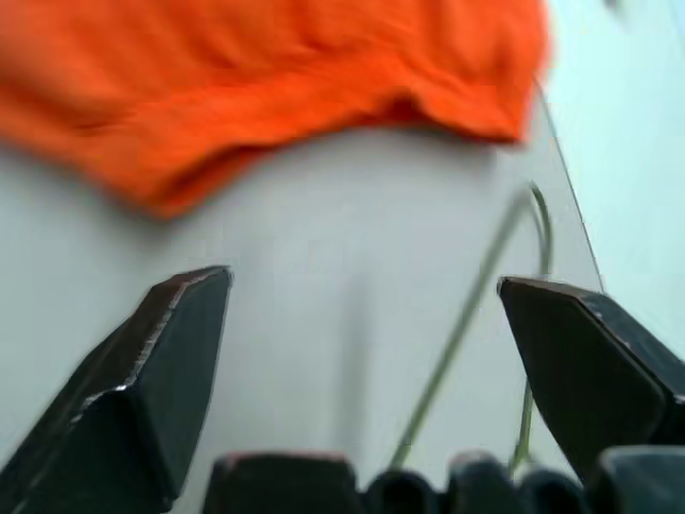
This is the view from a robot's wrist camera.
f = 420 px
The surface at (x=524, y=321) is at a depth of 9.1 centimetres.
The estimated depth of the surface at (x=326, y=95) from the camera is 16.9 centimetres.
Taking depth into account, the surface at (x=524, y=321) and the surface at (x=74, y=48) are 13.9 centimetres apart.
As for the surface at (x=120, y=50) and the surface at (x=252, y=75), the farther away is the surface at (x=252, y=75).
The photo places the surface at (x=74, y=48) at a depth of 11.9 centimetres.
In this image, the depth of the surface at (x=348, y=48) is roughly 17.8 centimetres.
